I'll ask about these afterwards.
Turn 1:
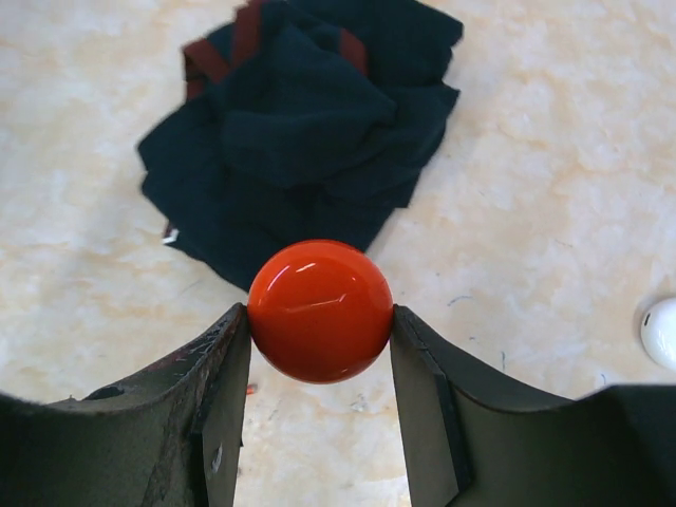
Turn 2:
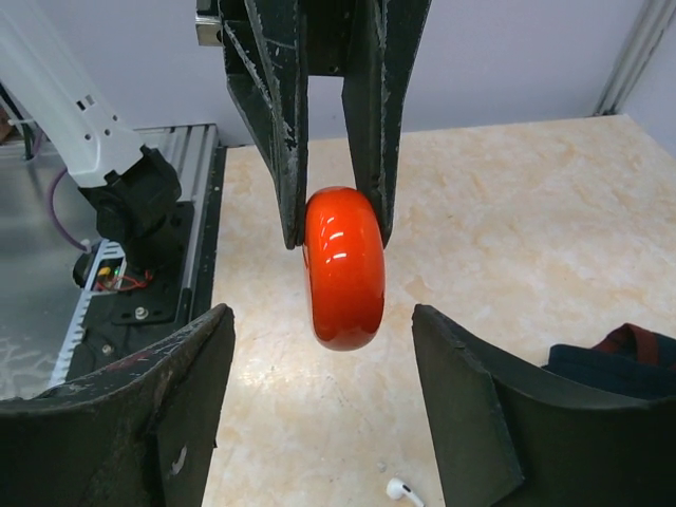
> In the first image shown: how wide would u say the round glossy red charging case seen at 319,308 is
0.048 m
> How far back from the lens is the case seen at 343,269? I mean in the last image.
0.104 m
